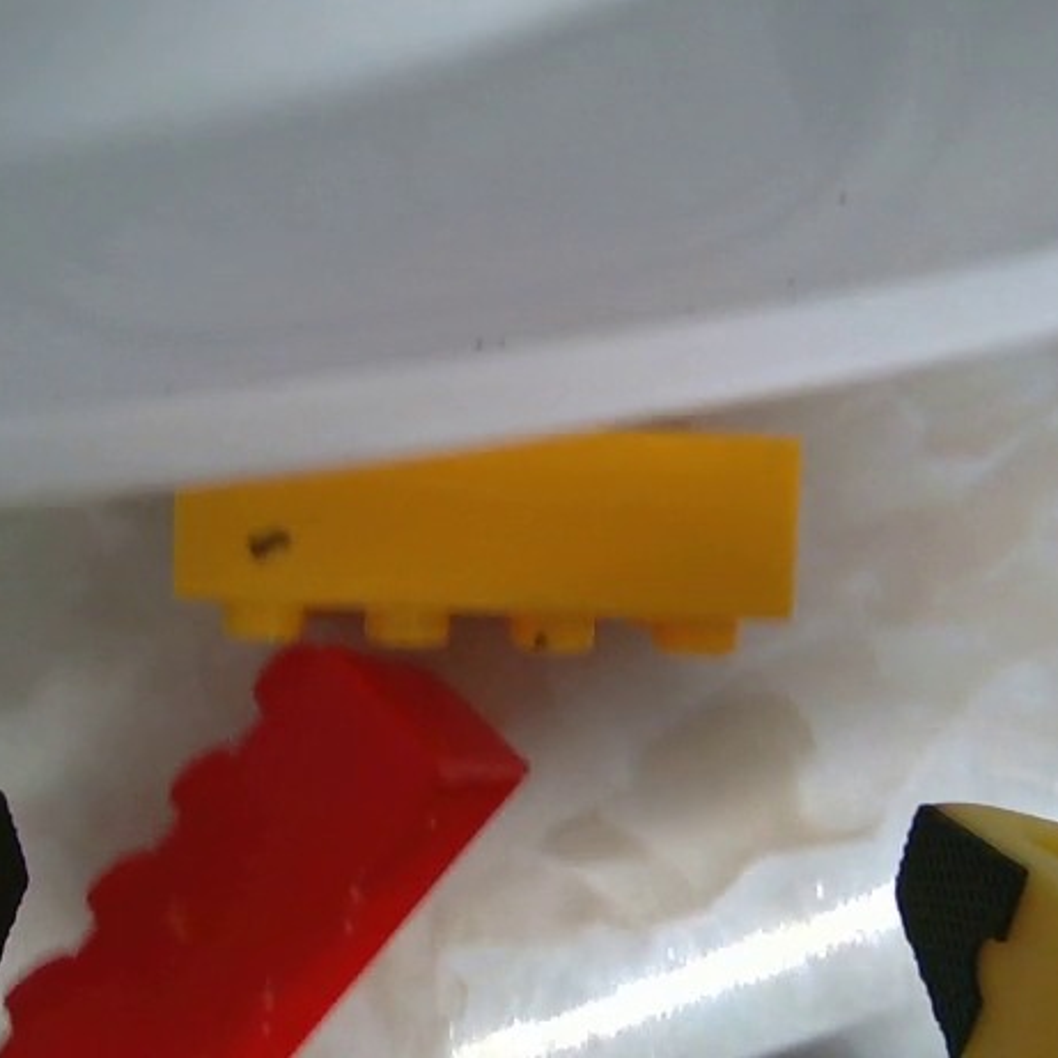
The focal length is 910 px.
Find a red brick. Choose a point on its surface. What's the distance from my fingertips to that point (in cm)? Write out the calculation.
Where the fingertips would meet: pixel (460, 844), depth ≈ 9.4 cm
Red brick: pixel (285, 875), depth ≈ 9.9 cm
Forward = object depth - fingertip depth = 9.9 - 9.4 = 0.5 cm
Right of the fingertips ≈ -1.9 cm
Down from the fingertips ≈ 0.5 cm
Total distance = √(forward² + right² + down²) = √(0.5² + (-1.9)² + 0.5²) = 2.0 cm
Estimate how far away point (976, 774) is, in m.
0.125
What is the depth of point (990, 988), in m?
0.080
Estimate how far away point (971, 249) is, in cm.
12.2
